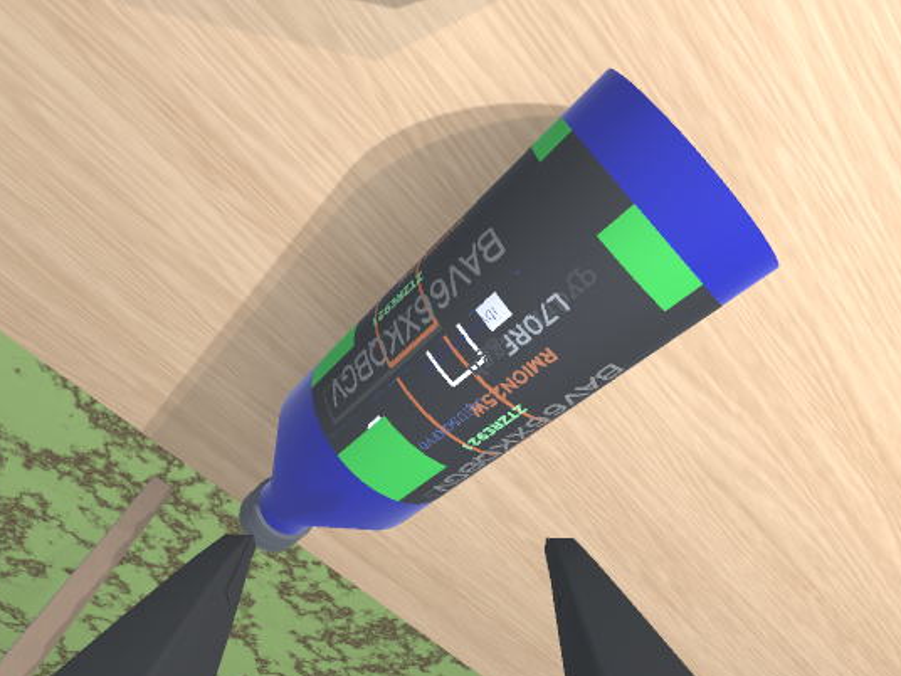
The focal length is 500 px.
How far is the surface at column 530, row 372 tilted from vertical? 86 deg
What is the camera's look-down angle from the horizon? 61 deg
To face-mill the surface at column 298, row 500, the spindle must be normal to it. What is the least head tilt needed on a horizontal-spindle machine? 59 deg
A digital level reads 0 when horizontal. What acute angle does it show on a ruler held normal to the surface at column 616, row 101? 27 deg
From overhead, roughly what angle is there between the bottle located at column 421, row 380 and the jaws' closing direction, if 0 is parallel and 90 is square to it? 47 deg
